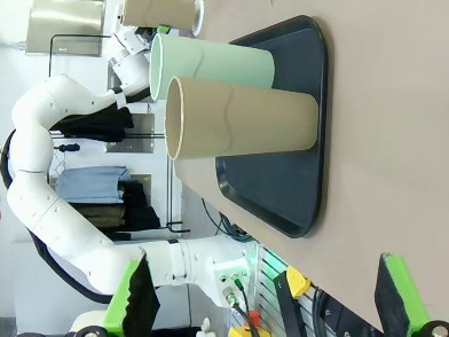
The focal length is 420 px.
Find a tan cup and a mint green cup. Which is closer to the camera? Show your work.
Tan cup: pixel (214, 119), depth: about 39.2 cm
Mint green cup: pixel (179, 56), depth: about 48.7 cm
Compare the depths: 39.2 < 48.7
Closer to the camera: tan cup
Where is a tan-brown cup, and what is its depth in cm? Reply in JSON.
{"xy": [146, 8], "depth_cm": 85.0}
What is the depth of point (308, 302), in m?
0.76
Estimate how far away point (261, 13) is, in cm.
59.5
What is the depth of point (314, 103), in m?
0.46
